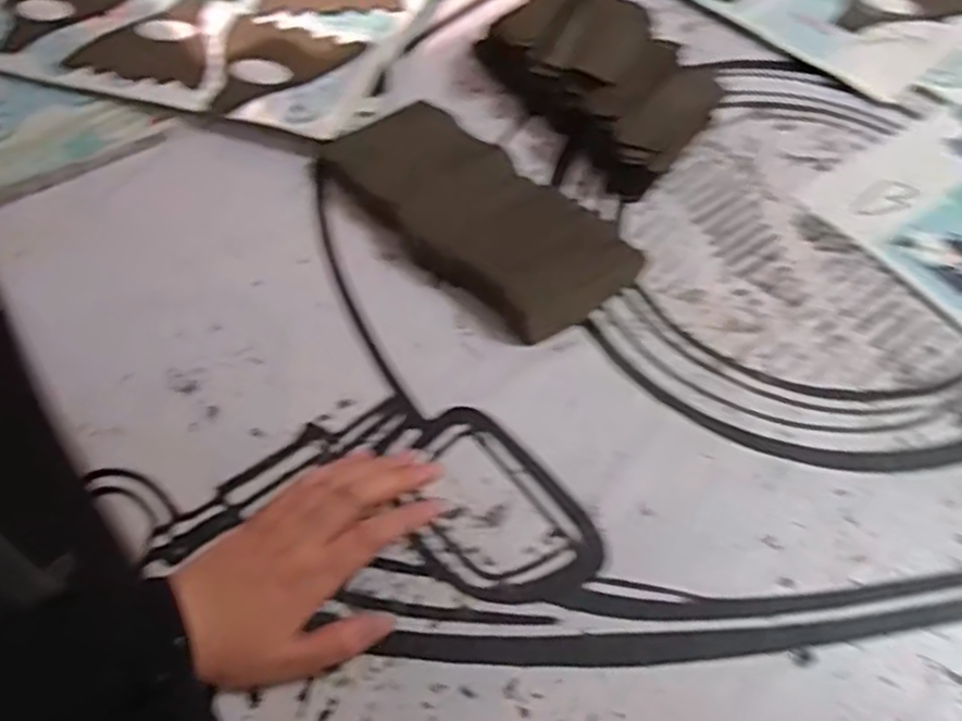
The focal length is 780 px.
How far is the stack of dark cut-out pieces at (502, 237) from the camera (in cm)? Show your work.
Edges: (357, 129), (598, 307)
Real size ≈ 21.8 cm
Size in pixels = √((598 - 357)² + (307 - 129)²) = 300 px
Depth = focal length × real size / size in pixels = 780 × 21.8 / 300 = 56.7 cm
